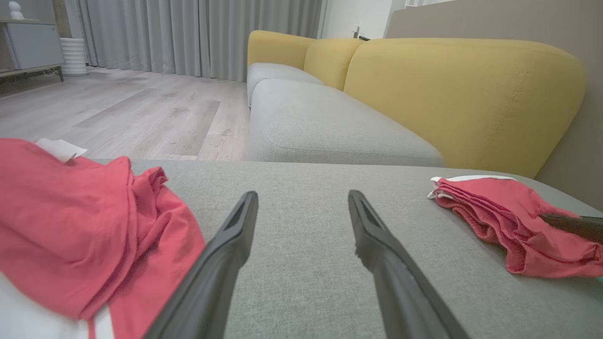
real distance the point at [506, 222] to the point at [88, 57] - 4116 millimetres
the point at [507, 119] camera distance - 601 millimetres
the point at [366, 135] depth - 648 millimetres
the point at [370, 46] observed depth - 1301 millimetres
less depth (the point at [506, 222] vs the point at [63, 324]) - The point at [63, 324]
